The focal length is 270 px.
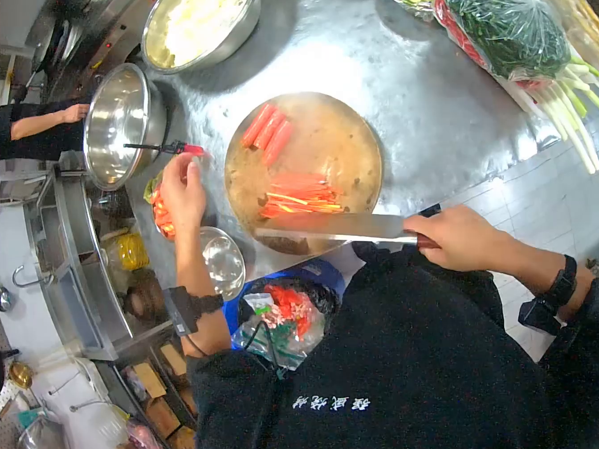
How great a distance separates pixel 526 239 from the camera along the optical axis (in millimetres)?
965

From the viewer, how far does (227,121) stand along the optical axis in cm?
62.5

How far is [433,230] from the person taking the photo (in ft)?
1.029

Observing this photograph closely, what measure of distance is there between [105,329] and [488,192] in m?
1.997

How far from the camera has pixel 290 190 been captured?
1.800ft

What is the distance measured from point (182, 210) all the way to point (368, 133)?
357mm

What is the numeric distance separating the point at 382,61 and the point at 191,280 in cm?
55.4

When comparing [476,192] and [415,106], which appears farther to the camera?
[476,192]

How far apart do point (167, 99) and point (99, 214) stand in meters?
1.211

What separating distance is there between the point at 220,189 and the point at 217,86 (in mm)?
270

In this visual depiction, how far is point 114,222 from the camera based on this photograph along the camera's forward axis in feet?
4.840

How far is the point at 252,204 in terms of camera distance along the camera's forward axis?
591 mm

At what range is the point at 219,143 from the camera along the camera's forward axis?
2.098 feet

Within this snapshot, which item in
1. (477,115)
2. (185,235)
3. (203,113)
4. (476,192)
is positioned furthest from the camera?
(476,192)

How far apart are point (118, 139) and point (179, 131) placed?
10.55 inches

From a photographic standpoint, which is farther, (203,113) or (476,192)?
(476,192)

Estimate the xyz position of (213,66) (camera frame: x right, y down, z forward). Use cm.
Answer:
(-22.5, -41.4, 60.4)

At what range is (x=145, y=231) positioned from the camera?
2.479ft

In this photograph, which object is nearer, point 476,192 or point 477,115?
point 477,115

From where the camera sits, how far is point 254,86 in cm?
58.9

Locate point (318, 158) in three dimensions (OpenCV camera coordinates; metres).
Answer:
(0.037, -0.130, 0.526)

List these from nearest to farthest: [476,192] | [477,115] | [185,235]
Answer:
[185,235]
[477,115]
[476,192]

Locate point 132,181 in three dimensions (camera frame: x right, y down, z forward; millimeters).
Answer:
(-525, -131, 738)
